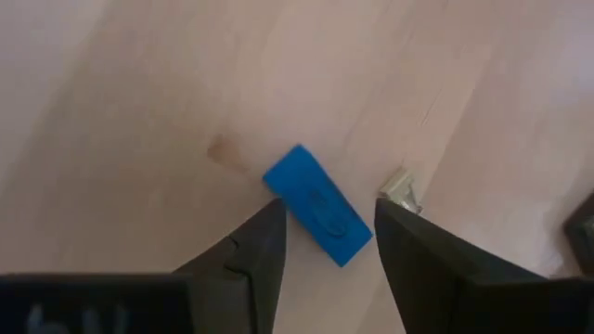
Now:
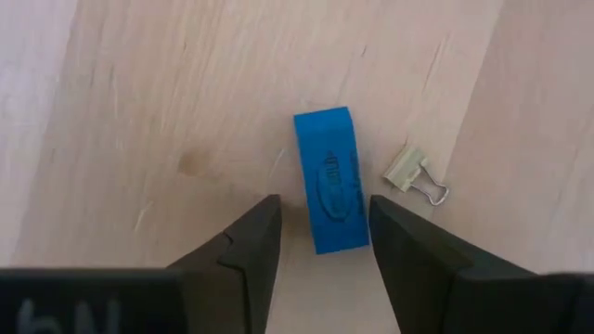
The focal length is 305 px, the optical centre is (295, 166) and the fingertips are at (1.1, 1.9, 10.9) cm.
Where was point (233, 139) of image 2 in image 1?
[259, 143]
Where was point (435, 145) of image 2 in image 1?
[422, 172]
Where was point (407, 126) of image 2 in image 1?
[406, 149]
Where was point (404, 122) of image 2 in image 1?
[404, 145]
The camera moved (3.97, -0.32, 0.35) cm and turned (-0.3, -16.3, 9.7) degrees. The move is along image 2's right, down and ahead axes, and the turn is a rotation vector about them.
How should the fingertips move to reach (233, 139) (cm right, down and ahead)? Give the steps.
Same point in image 1: (259, 143)
Lens distortion: small
Without the rotation = (259, 143) rotated by (0.3, 16.3, -9.7) degrees = (342, 140)
Shift in x = 342 − 233 = 109 px
Pixels from centre = 342 − 295 = 47 px
Depth = (focal length × move right − pixels from centre × move ahead) / shift = (305 × 3.97 − 47 × 0.35) / 109 = (1210.85 − 16.45) / 109 = 1194.4 / 109 = 11.0 cm
Right of the camera = (x − centre x) × depth / focal length = (233 − 295) × 11.0 / 305 = -2.2 cm
Down from the camera = (y − centre y) × depth / focal length = (139 − 166) × 11.0 / 305 = -1.0 cm
From the fingertips = (right, down, depth) − fingertips = (-2.2, -1.0, 11.0) − (1.1, 1.9, 10.9) = (-3.3, -2.9, 0.1) cm
If I closed now, would that point be between the fingertips? no
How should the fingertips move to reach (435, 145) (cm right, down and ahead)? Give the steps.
Same point in image 1: (422, 172)
Lens distortion: small
Without the rotation = (422, 172) rotated by (0.3, 16.3, -9.7) degrees = (540, 138)
Shift in x = 540 − 435 = 105 px
Pixels from centre = 540 − 295 = 245 px
Depth = (focal length × move right − pixels from centre × move ahead) / shift = (305 × 3.97 − 245 × 0.35) / 105 = (1210.85 − 85.75) / 105 = 1125.1 / 105 = 10.7 cm
Right of the camera = (x − centre x) × depth / focal length = (435 − 295) × 10.7 / 305 = 4.9 cm
Down from the camera = (y − centre y) × depth / focal length = (145 − 166) × 10.7 / 305 = -0.7 cm
From the fingertips = (right, down, depth) − fingertips = (4.9, -0.7, 10.7) − (1.1, 1.9, 10.9) = (3.8, -2.6, -0.2) cm
If I closed now, would that point be between the fingertips? no
